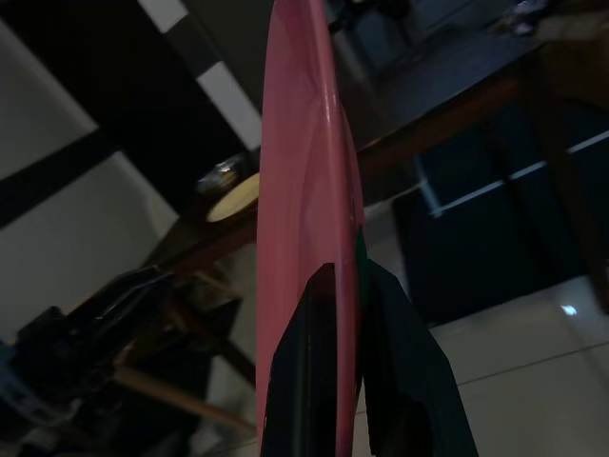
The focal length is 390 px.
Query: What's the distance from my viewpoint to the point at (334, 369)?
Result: 6.8 cm
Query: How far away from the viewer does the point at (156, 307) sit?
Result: 29.3 cm
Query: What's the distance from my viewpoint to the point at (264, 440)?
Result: 6.4 cm
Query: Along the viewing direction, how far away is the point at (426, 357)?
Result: 7.1 cm
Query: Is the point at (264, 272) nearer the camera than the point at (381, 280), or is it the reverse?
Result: the point at (381, 280)
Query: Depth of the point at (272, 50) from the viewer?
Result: 17.5 cm
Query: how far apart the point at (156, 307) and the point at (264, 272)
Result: 12.2 cm
